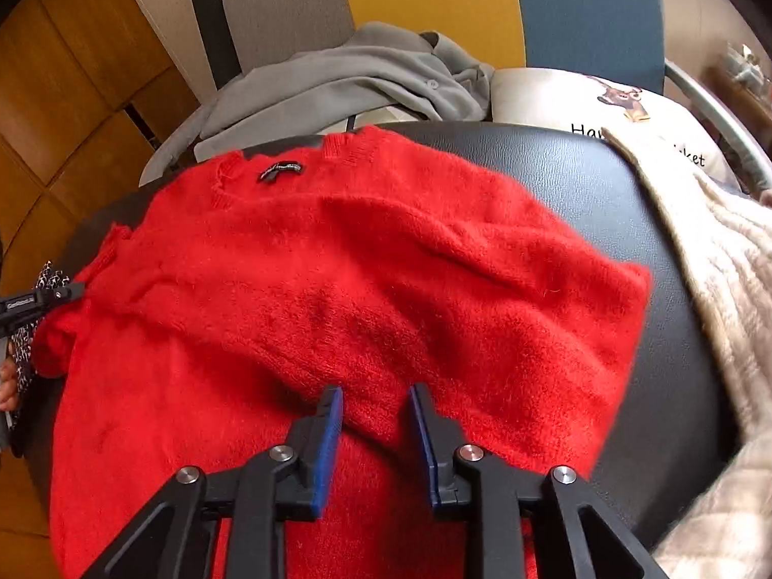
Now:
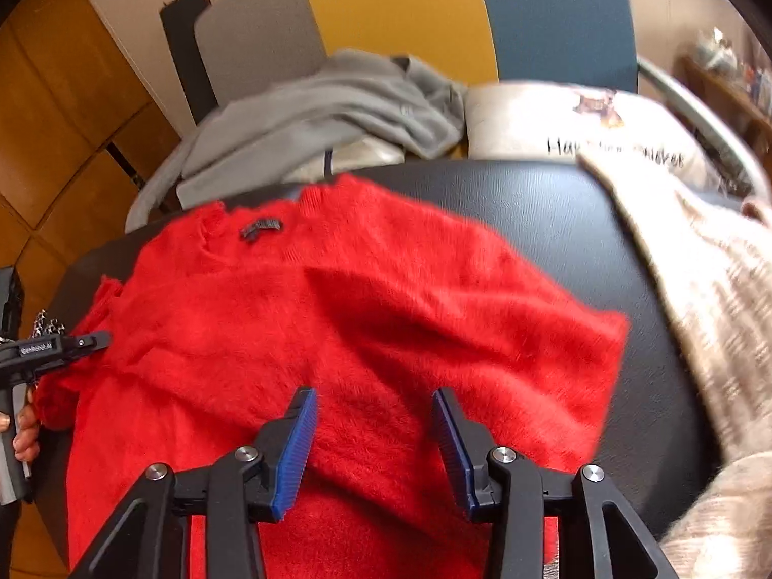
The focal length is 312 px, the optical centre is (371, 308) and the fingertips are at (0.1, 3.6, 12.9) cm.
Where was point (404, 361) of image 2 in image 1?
[427, 291]
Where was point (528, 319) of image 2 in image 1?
[556, 254]
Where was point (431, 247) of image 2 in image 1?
[455, 190]
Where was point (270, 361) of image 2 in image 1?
[281, 291]
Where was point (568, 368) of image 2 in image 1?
[595, 310]
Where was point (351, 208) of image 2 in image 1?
[375, 152]
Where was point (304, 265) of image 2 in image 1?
[323, 197]
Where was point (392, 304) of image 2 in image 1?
[416, 232]
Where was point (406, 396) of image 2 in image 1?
[426, 330]
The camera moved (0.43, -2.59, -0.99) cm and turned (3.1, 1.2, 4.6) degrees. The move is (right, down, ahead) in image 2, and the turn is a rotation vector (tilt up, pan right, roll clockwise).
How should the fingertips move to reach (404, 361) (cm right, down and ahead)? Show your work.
In image 1: (427, 291)
Lens distortion: small
Corrected for the turn = (427, 291) rotated by (-3.1, -1.2, -4.6) degrees = (419, 304)
Shift in y = 304 - 361 = -57 px
Pixels from centre = 304 - 308 = -4 px
Depth = (focal length * move down - pixels from centre * move ahead) / shift = (312 * (-2.59) - (-4) * (-0.99)) / (-57) = (-808.08 - 3.96) / (-57) = -812.04 / (-57) = 14.2 cm
Right of the camera = (x - centre x) * depth / focal length = (404 - 371) * 14.2 / 312 = 1.5 cm
Down from the camera = (y - centre y) * depth / focal length = (361 - 308) * 14.2 / 312 = 2.4 cm
From the fingertips = (right, down, depth) - fingertips = (1.5, 2.4, 14.2) - (0.1, 3.6, 12.9) = (1.4, -1.2, 1.3) cm
Between the fingers? no
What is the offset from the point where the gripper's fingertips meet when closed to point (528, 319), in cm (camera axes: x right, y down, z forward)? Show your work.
In image 1: (556, 254)
Lens distortion: too large to triangulate
Estimated depth ~ 13.3 cm
Right of the camera ~ 7.4 cm
Down from the camera ~ 0.5 cm
From the fingertips = (right, down, depth) - fingertips = (7.4, 0.5, 13.3) - (0.1, 3.6, 12.9) = (7.3, -3.1, 0.4) cm
Between the fingers? no
